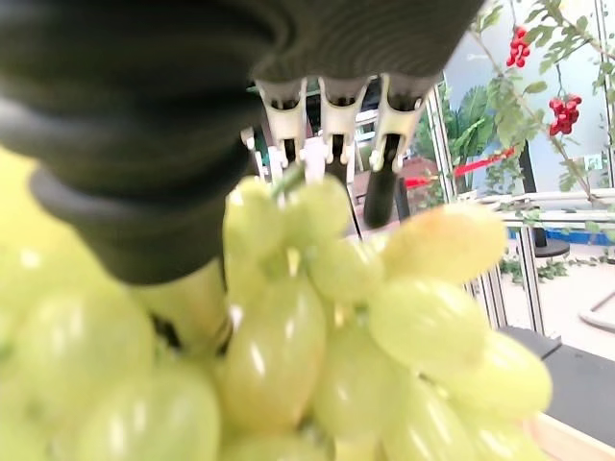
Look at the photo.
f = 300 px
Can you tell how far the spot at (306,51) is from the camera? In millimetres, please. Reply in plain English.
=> Measured from the camera, the spot at (306,51) is 70 mm away.
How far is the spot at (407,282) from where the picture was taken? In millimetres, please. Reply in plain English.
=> In camera coordinates, the spot at (407,282) has a depth of 95 mm.
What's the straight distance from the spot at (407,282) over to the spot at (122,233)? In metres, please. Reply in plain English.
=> The real-world distance between the spot at (407,282) and the spot at (122,233) is approximately 0.079 m.
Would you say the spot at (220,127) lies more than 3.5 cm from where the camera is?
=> Yes
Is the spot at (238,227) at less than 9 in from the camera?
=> Yes
